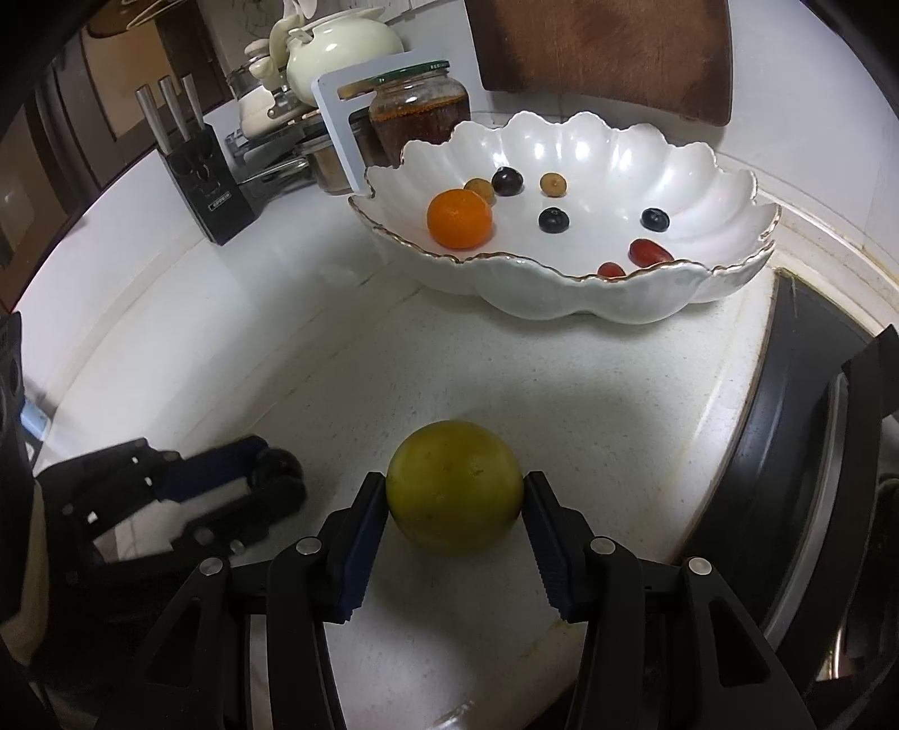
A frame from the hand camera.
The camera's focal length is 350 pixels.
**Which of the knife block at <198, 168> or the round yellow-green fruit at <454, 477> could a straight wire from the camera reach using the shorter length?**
the round yellow-green fruit

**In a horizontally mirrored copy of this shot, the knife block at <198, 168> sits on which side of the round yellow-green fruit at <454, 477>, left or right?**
right

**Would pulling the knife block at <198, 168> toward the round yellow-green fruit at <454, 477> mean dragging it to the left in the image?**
no

